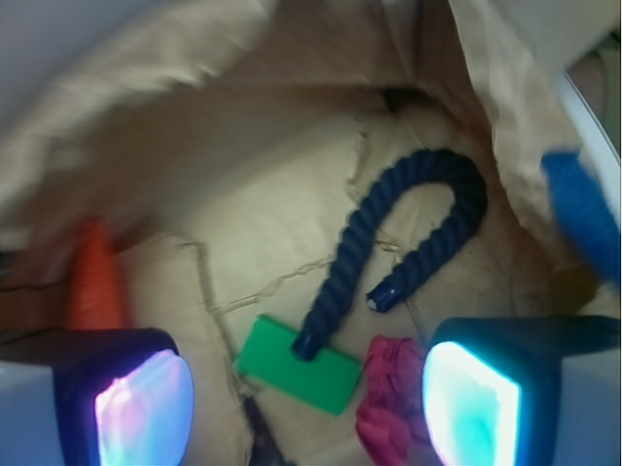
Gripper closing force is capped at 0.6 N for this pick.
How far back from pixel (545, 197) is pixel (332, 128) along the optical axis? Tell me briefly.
10.1 cm farther.

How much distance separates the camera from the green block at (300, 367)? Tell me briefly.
About 16.6 cm.

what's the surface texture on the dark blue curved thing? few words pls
twisted, spiral ridges

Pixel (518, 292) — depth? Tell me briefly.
The camera is 17.4 cm from pixel (518, 292).

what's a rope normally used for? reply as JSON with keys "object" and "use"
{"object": "rope", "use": "tying or pulling things"}

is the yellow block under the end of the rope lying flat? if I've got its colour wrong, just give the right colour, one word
Green

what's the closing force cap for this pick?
0.6 N

